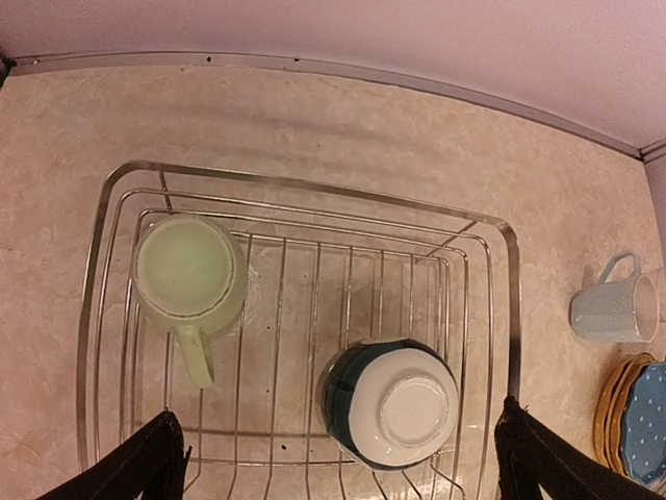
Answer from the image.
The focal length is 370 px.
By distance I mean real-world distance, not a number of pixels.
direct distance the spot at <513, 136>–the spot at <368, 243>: 0.279m
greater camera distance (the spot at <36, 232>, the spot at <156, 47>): the spot at <156, 47>
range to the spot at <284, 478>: 0.291m
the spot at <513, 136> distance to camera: 0.454m
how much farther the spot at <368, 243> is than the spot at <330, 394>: 0.092m
